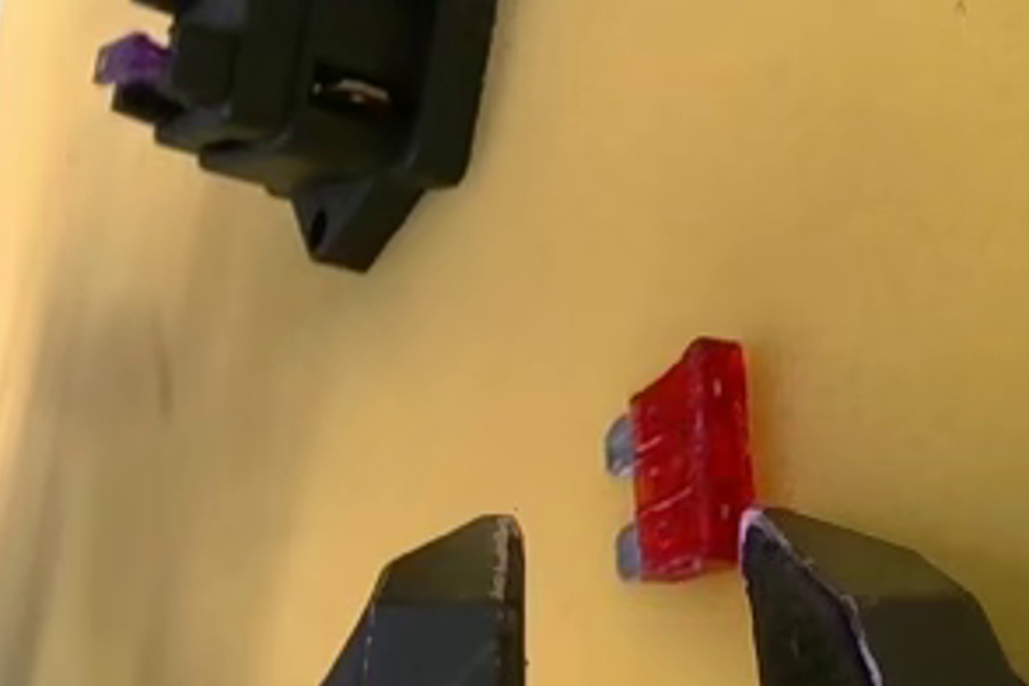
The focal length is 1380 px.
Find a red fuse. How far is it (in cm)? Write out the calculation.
Location: (691, 460)
Opposite edges: (674, 367), (686, 580)
Size in pixels = sqrt((686 - 674)^2 + (580 - 367)^2) = 213 px
Actual size: about 1.8 cm
Distance = focal length * actual size / size in pixels = 1380 * 1.8 / 213 = 11.7 cm
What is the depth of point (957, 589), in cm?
8.2
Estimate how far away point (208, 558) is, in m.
0.226
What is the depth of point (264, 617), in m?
0.202
